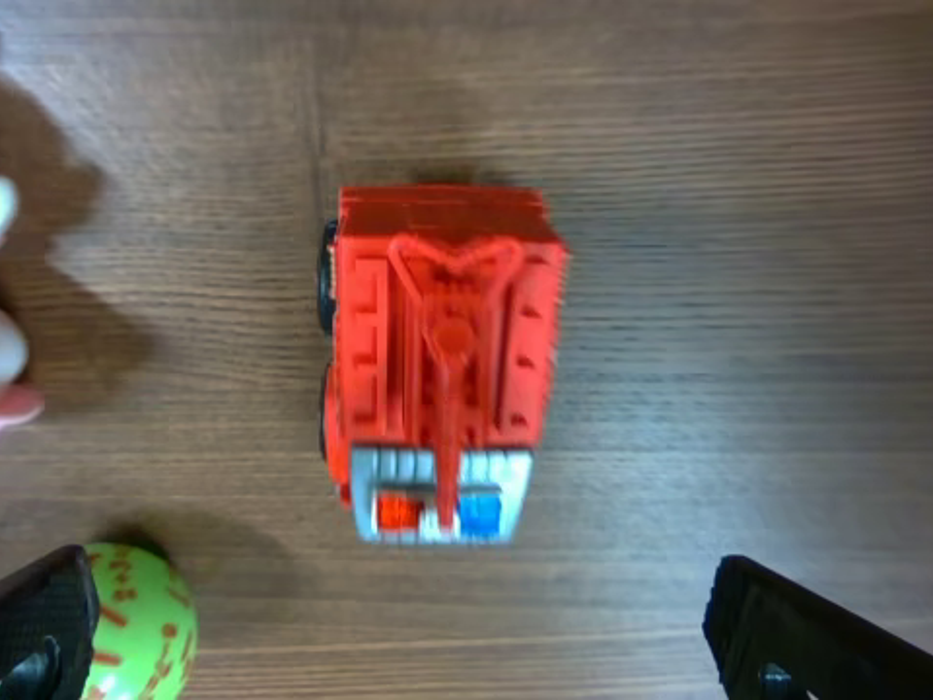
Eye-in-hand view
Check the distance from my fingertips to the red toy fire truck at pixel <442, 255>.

5.5 cm.

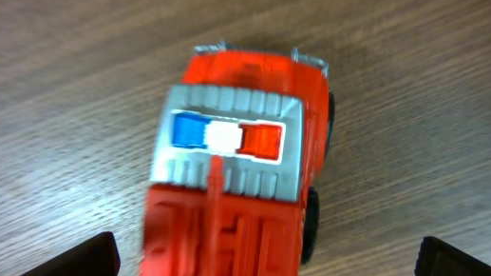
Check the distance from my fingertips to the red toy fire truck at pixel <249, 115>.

4.2 cm.

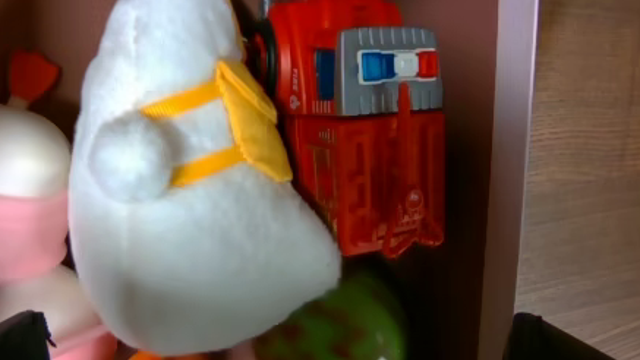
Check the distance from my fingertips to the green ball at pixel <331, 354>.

9.0 cm.

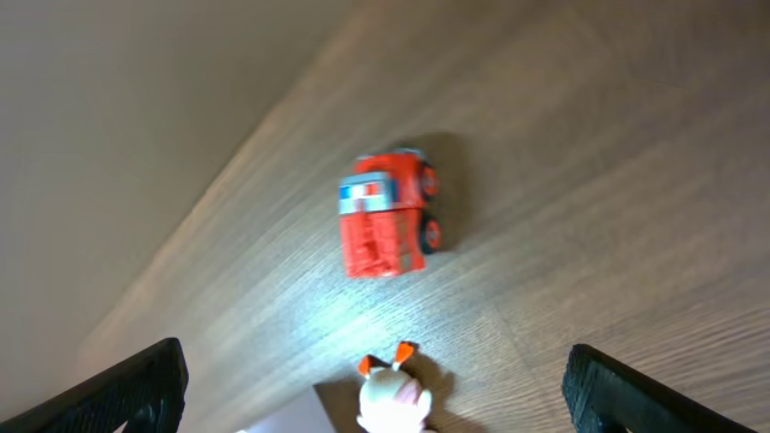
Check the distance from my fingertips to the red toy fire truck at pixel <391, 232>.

18.0 cm.

